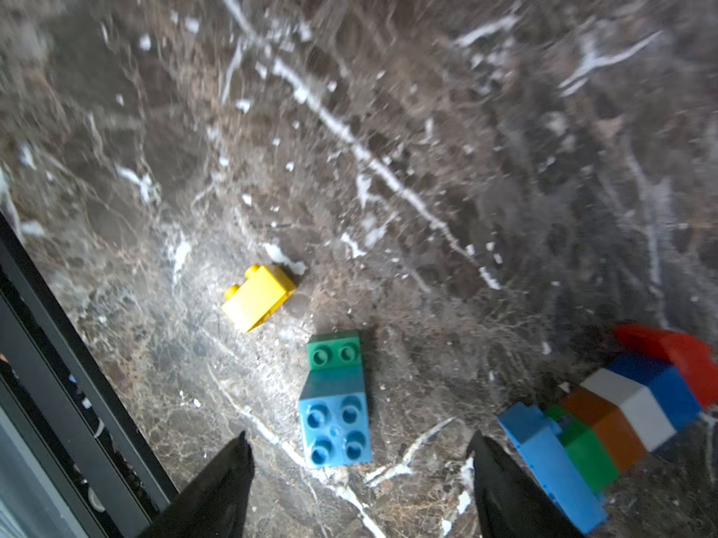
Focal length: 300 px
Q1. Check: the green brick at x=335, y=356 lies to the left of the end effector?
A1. yes

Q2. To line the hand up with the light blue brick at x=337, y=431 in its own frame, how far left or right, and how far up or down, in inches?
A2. left by 0.4 in, then down by 1.4 in

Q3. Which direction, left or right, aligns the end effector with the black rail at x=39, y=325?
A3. left

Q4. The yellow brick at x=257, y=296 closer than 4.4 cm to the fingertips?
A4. no

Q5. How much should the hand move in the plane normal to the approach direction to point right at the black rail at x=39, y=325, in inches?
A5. left by 8.1 in, then down by 1.0 in

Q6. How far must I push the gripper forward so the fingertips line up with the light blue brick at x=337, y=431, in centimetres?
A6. around 3.4 cm

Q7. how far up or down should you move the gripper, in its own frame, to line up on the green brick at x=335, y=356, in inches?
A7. down by 1.2 in

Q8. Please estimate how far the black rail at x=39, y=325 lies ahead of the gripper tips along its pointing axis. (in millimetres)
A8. around 96 mm

